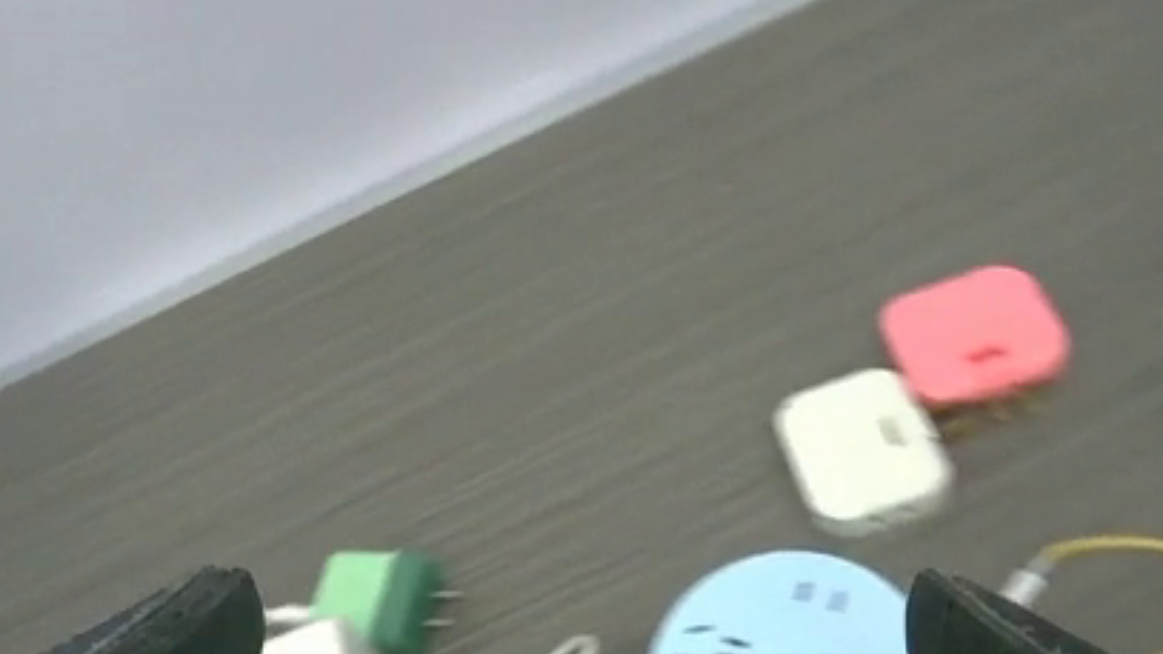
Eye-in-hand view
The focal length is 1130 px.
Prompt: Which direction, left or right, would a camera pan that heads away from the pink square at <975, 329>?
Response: Left

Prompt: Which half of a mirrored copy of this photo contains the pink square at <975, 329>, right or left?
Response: Left

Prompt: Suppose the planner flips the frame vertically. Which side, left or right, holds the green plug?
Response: Left

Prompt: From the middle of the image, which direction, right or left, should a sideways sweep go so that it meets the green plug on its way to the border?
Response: Left

